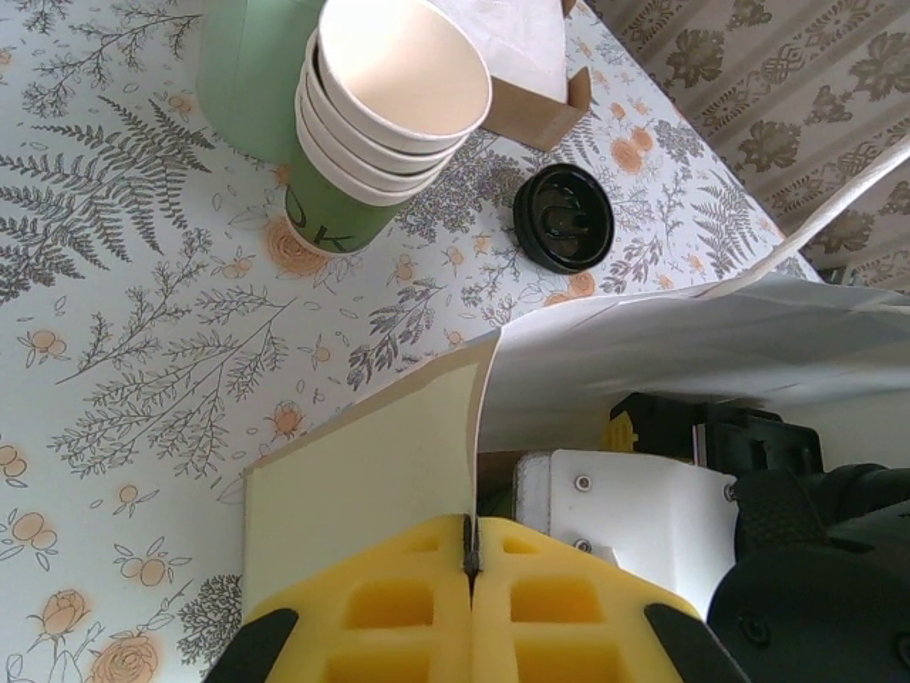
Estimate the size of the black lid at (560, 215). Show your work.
Actual size ≈ 8.6 cm
Edge pixels: (539, 173), (587, 268)
Apparent size = √((587 − 539)² + (268 − 173)²) = 106 px
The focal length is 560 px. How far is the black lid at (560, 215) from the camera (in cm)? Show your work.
Distance = focal length × actual size ÷ apparent size = 560 × 8.6 ÷ 106 = 45.4 cm
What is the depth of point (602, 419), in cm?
25.9
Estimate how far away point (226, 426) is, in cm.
32.2
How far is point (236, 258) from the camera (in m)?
0.355
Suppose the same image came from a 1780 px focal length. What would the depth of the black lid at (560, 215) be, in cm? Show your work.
Distance = focal length × actual size ÷ apparent size = 1780 × 8.6 ÷ 106 = 144.4 cm
